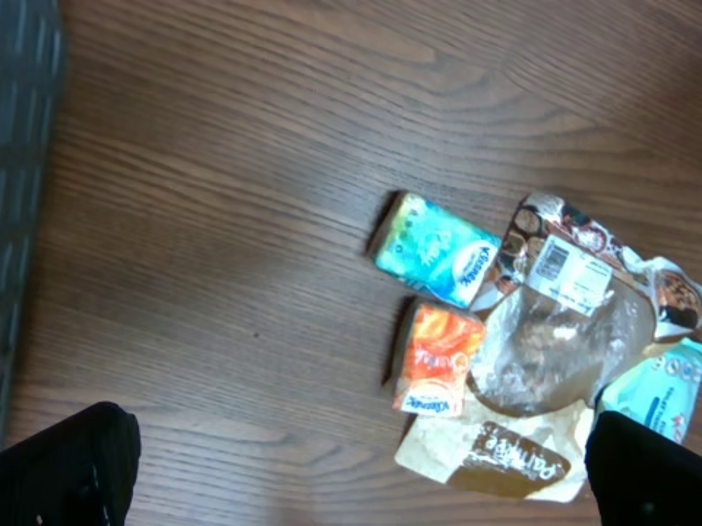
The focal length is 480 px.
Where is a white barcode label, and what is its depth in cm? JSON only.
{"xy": [569, 276], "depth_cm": 32.5}
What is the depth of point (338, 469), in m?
0.356
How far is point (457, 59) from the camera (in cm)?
31.6
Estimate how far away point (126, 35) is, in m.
0.277
